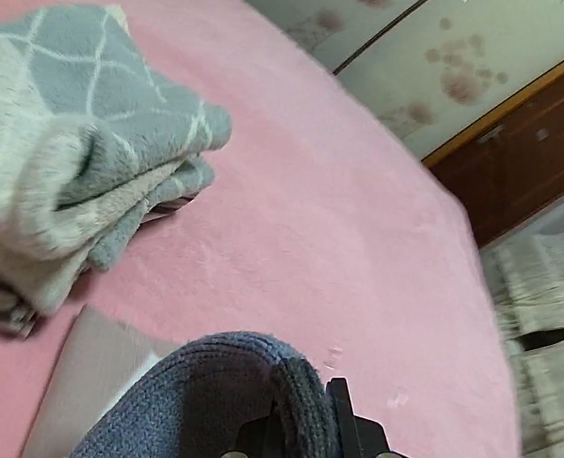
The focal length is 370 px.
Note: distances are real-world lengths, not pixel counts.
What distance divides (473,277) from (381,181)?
0.406 metres

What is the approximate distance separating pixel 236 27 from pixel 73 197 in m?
0.935

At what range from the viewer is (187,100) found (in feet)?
0.853

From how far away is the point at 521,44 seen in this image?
1527 millimetres

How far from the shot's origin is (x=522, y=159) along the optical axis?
241.3cm

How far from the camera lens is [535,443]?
87.6 cm

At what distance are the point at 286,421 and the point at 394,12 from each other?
81.51 inches

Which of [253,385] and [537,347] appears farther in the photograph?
[537,347]

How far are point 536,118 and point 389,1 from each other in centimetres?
148.5

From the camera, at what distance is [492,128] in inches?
93.70

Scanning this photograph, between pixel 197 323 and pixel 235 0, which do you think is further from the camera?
pixel 235 0

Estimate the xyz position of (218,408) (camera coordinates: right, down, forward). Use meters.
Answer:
(-0.022, 0.059, 0.113)

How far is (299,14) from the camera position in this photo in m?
1.793

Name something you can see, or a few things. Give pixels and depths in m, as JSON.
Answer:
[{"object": "pink bed", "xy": [305, 224], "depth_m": 0.502}, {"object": "small blue knit sweater", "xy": [184, 387], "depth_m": 0.114}]

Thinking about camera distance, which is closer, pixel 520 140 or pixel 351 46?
pixel 351 46

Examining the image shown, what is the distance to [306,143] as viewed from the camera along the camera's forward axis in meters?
0.694

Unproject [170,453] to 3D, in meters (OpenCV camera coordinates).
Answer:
(-0.039, 0.074, 0.105)

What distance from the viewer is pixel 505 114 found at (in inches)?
90.28
